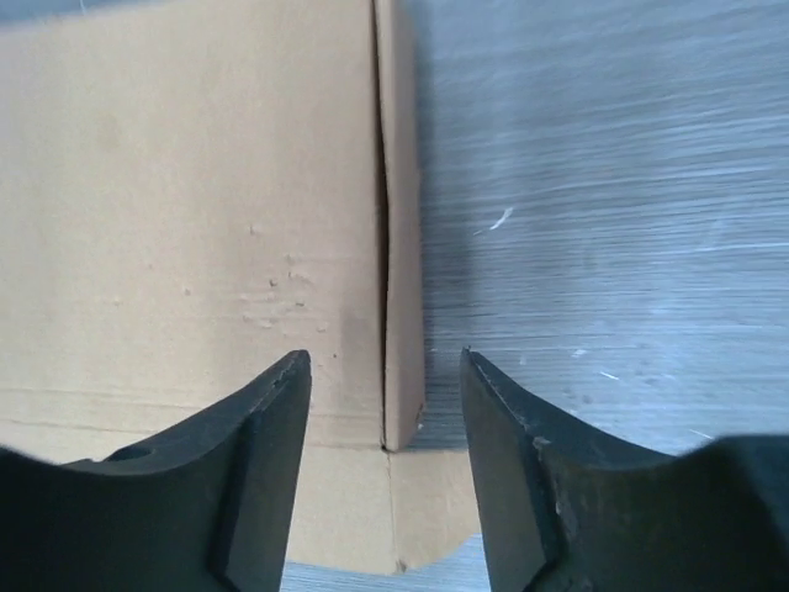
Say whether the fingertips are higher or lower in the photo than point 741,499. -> Higher
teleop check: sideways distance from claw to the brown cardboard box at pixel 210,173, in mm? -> Left by 68 mm
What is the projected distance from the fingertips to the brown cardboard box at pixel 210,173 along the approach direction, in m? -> 0.078 m
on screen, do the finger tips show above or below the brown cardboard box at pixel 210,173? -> Below
